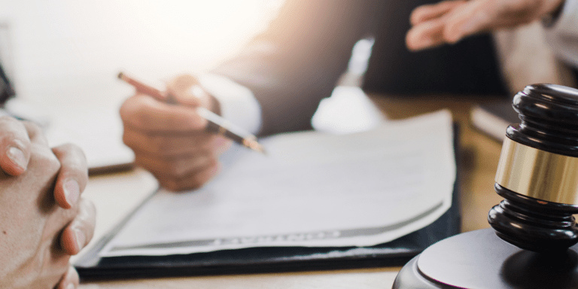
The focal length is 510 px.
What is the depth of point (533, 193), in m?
0.233
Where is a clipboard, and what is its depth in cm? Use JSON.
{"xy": [272, 253], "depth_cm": 29.9}
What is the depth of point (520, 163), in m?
0.234
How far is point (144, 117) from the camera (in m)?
0.449
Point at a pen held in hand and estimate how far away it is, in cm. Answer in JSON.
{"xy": [204, 113], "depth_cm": 45.7}
